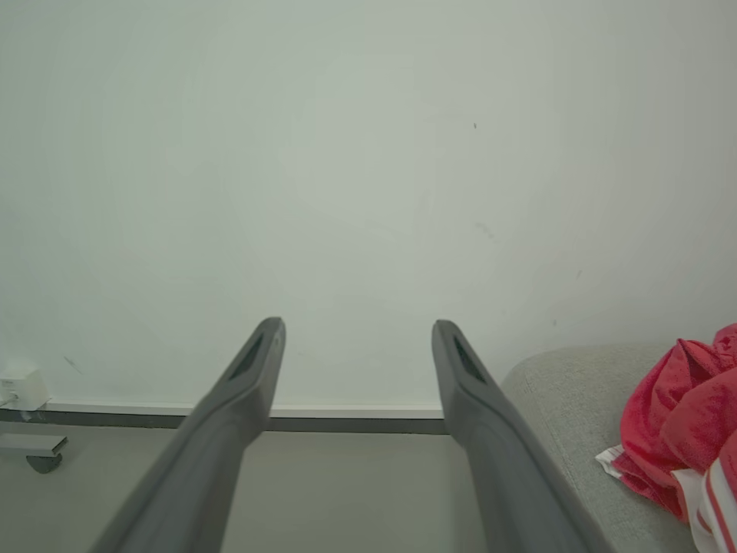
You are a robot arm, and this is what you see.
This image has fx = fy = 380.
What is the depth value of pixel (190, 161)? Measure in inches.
25.3 inches
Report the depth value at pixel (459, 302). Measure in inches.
26.7 inches
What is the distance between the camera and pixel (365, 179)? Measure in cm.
62.5 centimetres
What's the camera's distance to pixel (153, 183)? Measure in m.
0.661 metres
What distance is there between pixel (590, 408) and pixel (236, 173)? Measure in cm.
60.6 centimetres
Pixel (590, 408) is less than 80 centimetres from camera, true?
Yes
